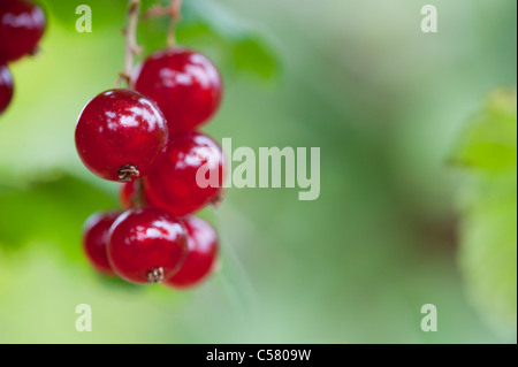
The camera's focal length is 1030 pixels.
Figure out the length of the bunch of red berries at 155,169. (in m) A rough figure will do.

approximately 0.03 m

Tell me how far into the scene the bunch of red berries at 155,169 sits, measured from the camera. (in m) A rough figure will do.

approximately 0.12 m

